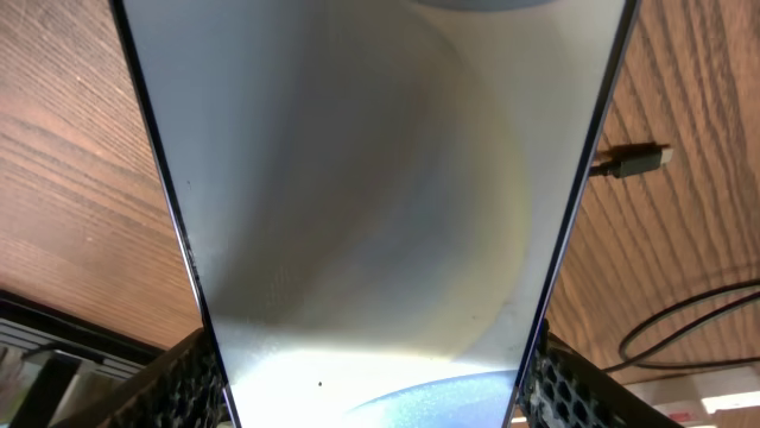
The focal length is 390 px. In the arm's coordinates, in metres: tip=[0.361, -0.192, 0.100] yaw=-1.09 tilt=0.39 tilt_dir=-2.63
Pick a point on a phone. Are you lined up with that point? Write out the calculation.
Phone: at (373, 126)
Spot straight below the gripper: (377, 351)
Error right in the image: about 0.000 m
Error up in the image: about 0.055 m
Image right, in the arm's axes = (cos(yaw), sin(yaw)) = (cos(-1.09), sin(-1.09)) = (0.462, -0.887)
Image up, in the arm's axes = (-sin(yaw), cos(yaw)) = (0.887, 0.462)
Move = error right * image right + error up * image up = 0.000 * (0.462, -0.887) + 0.055 * (0.887, 0.462) = (0.049, 0.025) m
New position = tip + move = (0.361, -0.192) + (0.049, 0.025) = (0.410, -0.167) m
Distance to move = sqrt(0.049^2 + 0.025^2) = 0.055 m
Lined up (within 0.02 m)? 0.055 >= 0.02, so no
